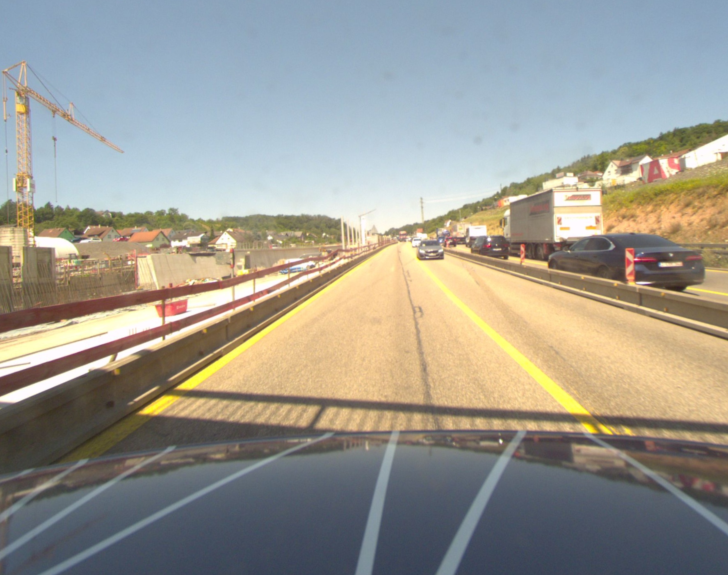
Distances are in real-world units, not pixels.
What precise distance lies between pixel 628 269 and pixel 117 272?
49.0 meters

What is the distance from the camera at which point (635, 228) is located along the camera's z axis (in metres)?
25.8

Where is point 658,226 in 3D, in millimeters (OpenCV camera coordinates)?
(20077, -4070, 23285)

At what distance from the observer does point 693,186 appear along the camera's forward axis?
22873 millimetres

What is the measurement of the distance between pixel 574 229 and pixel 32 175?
59.4 m

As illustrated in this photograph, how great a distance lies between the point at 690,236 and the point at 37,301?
46.7m

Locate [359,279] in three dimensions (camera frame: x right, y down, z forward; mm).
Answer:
(-57, -378, 16184)

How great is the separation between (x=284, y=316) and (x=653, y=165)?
50.6 m

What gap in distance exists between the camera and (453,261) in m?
24.1

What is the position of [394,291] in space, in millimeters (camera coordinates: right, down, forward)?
(1080, 92, 12290)

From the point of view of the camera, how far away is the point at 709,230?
1844 cm

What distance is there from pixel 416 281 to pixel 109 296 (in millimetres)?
34230

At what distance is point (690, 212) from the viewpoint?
21729 mm

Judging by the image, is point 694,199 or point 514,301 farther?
point 694,199

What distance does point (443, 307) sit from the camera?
911 centimetres

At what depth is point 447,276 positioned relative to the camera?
15.9m

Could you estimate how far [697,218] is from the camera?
20.7m

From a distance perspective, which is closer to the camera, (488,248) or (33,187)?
(488,248)

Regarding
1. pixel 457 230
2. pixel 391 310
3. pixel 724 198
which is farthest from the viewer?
pixel 457 230

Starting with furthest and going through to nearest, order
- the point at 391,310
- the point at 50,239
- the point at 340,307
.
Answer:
the point at 50,239 > the point at 340,307 > the point at 391,310

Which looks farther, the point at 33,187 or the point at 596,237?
the point at 33,187

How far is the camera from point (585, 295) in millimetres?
8509

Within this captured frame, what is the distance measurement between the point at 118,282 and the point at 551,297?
46.6 m
